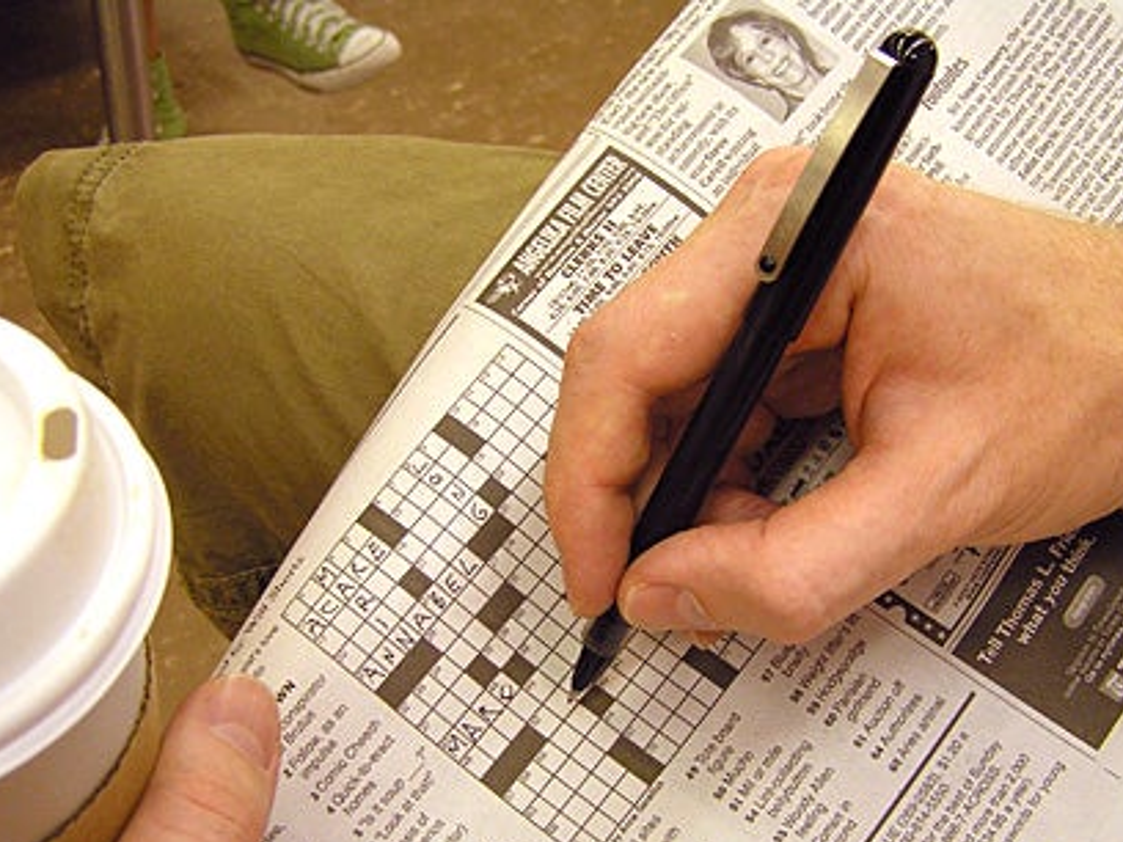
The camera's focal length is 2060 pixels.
Input: What's the depth of the pen clip in this frame?
Output: It's about 34.7 centimeters away.
Input: what length is the pen clip
Output: Roughly 4.3 centimeters.
Input: Does the pen @ [780, 301] surpass 2 centimeters in width? True or false?
Output: False.
Input: Length of the pen @ [780, 301] (longest side)?
Output: 12.8 centimeters end to end.
